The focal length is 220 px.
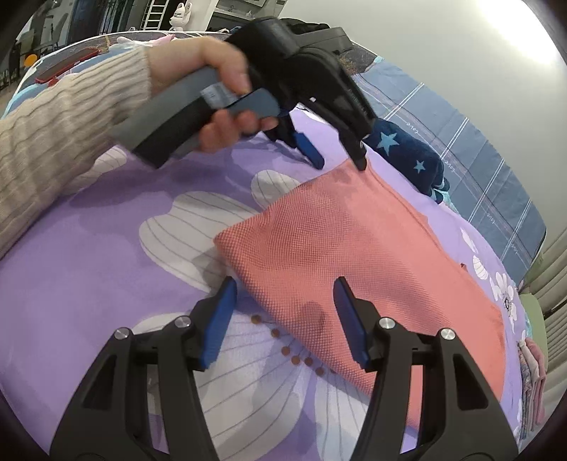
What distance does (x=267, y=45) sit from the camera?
10.7 centimetres

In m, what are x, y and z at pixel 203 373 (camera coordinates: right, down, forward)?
(-0.041, 0.075, 0.086)

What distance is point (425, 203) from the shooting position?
1.121 ft

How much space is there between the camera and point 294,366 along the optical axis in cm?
11.0

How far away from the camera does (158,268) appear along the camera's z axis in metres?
0.107

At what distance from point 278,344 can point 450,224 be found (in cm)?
42.1

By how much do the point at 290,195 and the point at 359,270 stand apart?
77mm

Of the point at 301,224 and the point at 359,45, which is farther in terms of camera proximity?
the point at 359,45

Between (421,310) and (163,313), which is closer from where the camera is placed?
(163,313)

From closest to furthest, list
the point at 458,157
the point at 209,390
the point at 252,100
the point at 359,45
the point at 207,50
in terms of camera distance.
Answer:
1. the point at 209,390
2. the point at 207,50
3. the point at 252,100
4. the point at 458,157
5. the point at 359,45

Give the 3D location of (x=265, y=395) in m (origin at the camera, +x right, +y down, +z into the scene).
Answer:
(-0.010, 0.091, 0.090)

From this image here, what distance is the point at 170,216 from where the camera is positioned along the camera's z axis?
0.430ft

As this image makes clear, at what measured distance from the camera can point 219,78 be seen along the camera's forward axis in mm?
116

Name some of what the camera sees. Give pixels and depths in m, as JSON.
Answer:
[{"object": "blue checked quilt", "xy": [461, 141], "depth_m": 0.753}]

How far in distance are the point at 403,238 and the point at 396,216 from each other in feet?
0.114

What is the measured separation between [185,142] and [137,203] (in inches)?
2.11

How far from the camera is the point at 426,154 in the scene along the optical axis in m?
0.357

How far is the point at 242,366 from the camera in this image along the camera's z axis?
98 mm
